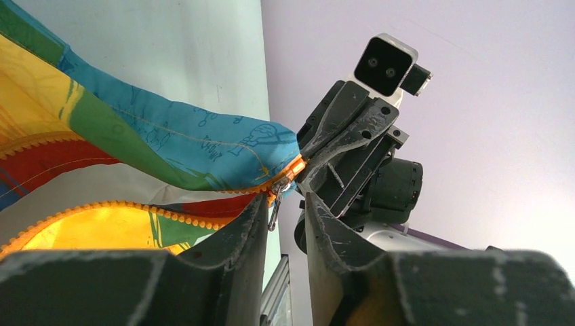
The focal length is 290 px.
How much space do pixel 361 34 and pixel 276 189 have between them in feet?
1.977

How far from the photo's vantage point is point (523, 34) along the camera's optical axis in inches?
22.65

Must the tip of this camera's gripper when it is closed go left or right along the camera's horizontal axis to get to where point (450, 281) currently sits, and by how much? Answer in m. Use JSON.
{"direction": "right", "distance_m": 0.020}

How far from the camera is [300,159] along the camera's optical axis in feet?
0.467

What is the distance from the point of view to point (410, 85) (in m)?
0.260

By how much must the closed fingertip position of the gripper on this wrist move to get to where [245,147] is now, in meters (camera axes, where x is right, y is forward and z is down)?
(-0.018, -0.013, -0.025)

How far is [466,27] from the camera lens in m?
0.596

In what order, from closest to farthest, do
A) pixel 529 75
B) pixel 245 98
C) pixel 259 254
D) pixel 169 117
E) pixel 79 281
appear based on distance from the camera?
1. pixel 79 281
2. pixel 259 254
3. pixel 169 117
4. pixel 245 98
5. pixel 529 75

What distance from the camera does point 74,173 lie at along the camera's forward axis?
20.6cm

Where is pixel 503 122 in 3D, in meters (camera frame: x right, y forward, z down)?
(0.451, 0.609, -0.086)

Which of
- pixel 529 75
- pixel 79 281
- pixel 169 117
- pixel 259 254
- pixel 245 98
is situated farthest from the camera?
pixel 529 75

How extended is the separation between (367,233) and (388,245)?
28 millimetres

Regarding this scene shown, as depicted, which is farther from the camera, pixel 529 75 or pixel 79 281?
pixel 529 75

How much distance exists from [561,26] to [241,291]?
78.2 cm

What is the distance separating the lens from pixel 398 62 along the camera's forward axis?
0.251 metres

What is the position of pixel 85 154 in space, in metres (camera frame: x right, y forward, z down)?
(-0.113, 0.160, -0.005)

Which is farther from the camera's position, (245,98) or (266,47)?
(266,47)

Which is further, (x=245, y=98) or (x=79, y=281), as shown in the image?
(x=245, y=98)

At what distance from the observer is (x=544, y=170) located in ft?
1.991

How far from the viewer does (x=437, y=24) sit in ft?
1.989

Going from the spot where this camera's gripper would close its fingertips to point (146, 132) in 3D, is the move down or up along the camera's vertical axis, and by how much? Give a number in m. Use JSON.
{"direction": "up", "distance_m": 0.038}

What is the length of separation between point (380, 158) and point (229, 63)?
32.1 centimetres

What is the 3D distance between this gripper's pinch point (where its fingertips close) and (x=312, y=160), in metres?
0.031

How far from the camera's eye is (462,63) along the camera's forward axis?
608mm

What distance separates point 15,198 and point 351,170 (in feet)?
0.687

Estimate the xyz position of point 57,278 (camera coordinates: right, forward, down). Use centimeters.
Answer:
(-2.6, 3.2, 1.3)

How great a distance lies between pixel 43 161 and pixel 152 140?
5.5 cm
